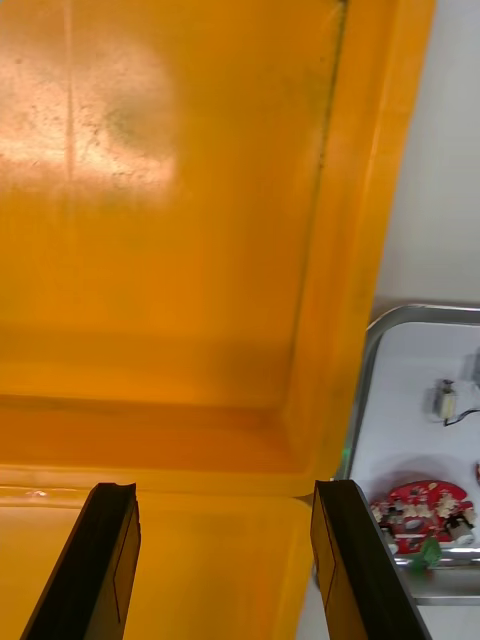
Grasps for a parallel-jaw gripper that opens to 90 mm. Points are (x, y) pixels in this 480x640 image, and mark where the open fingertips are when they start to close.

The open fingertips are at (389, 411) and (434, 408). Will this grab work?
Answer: No

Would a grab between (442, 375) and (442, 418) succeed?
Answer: No

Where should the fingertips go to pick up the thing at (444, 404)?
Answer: [[421, 403], [461, 402]]

